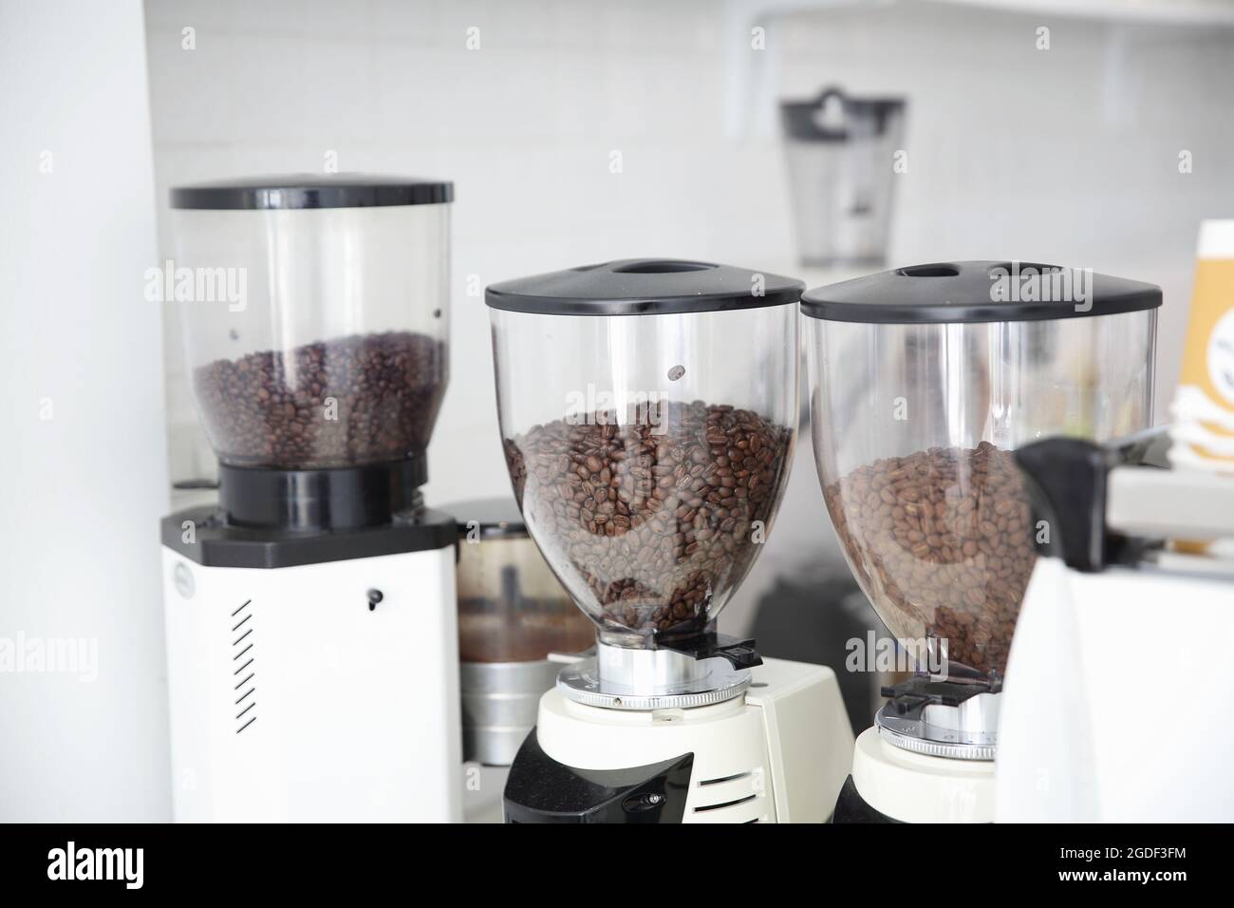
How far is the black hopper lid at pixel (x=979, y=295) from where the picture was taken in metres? 1.12
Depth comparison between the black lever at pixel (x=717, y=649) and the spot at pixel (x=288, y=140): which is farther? spot at pixel (x=288, y=140)
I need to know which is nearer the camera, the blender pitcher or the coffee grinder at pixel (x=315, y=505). coffee grinder
